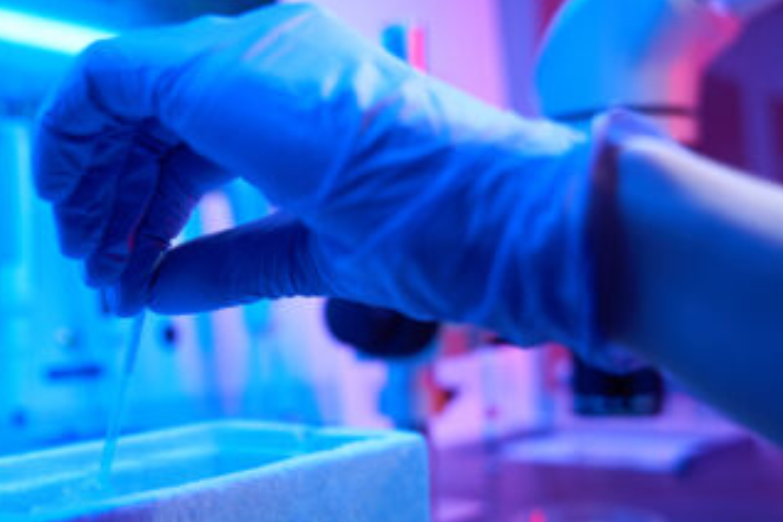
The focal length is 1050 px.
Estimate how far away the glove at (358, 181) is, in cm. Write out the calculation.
Edges: (33, 145), (589, 192)
True size ≈ 19.0 cm
Size in pixels = √((589 - 33)² + (192 - 145)²) = 558 px
Depth = focal length × true size / size in pixels = 1050 × 19.0 / 558 = 35.8 cm
